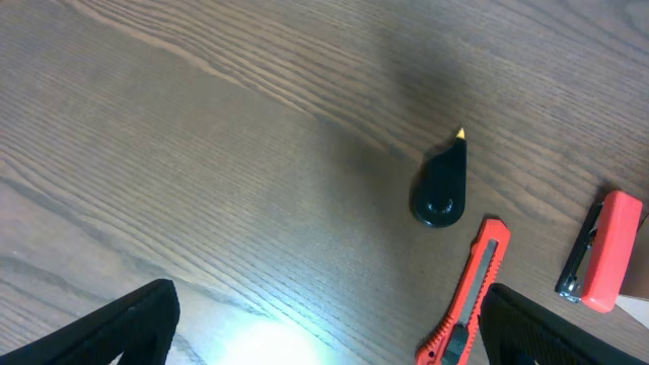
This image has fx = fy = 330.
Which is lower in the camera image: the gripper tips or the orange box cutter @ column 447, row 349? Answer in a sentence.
The orange box cutter @ column 447, row 349 is lower in the camera image.
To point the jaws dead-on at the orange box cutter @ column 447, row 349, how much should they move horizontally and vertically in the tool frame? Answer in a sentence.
The in-plane displacement from the gripper axis to the orange box cutter @ column 447, row 349 amounts to 4.0 in to the right and 6.8 in down.
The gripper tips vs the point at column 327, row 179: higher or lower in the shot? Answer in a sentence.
In the shot, the gripper tips appear lower than the point at column 327, row 179.
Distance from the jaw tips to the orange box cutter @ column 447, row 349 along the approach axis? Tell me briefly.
4.5 in in the pointing direction.
